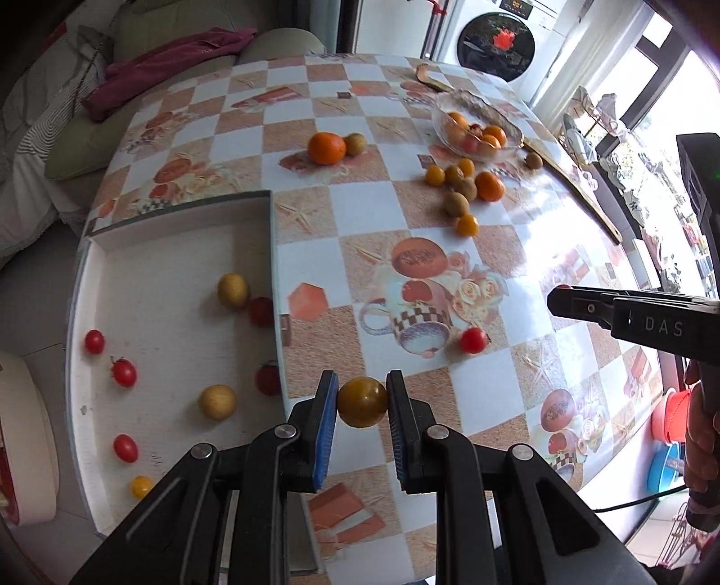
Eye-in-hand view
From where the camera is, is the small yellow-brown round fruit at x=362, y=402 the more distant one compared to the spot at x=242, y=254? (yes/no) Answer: No
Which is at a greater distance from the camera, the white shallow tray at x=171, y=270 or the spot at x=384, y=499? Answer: The white shallow tray at x=171, y=270
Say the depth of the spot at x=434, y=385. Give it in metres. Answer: 0.207 m
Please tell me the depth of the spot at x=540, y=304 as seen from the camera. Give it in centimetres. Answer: 24.5 cm
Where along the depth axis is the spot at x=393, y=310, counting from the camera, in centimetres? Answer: 22.3 cm
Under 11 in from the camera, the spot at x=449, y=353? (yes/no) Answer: Yes
